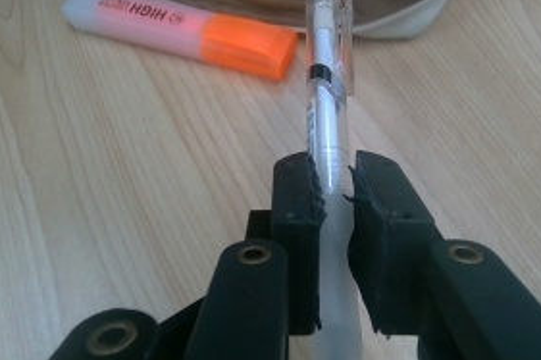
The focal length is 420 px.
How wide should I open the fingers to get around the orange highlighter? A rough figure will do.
Roughly 23 mm
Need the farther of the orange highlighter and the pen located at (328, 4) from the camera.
The orange highlighter
